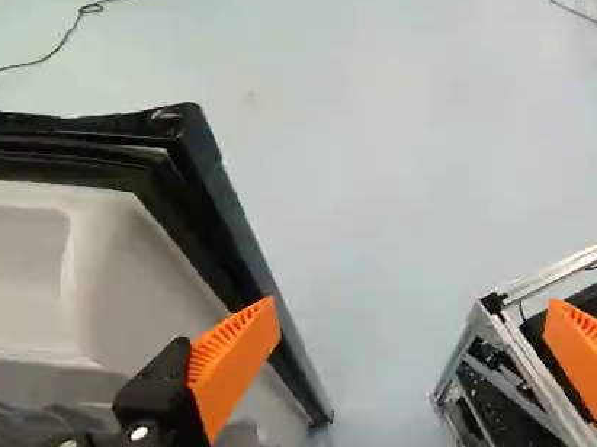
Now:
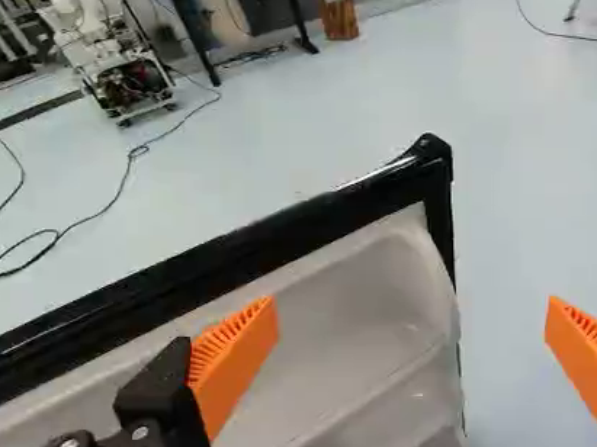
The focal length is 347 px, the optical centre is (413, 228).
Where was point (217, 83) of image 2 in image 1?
out of view
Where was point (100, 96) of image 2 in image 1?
out of view
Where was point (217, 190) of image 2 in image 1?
[162, 68]
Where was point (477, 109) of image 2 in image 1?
[454, 57]
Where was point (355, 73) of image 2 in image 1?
out of view
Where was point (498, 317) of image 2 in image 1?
[398, 249]
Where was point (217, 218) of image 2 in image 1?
[154, 96]
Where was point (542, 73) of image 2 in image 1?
[531, 39]
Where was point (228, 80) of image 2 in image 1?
out of view
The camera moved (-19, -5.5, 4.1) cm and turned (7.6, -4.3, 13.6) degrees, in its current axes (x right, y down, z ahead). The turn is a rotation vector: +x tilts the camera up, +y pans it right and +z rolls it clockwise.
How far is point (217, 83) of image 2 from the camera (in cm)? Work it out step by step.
In image 1: out of view, so can't triangulate
Estimated depth ~ 283.4 cm
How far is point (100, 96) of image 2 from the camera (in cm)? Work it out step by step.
In image 1: out of view, so can't triangulate
Estimated depth ~ 236.1 cm
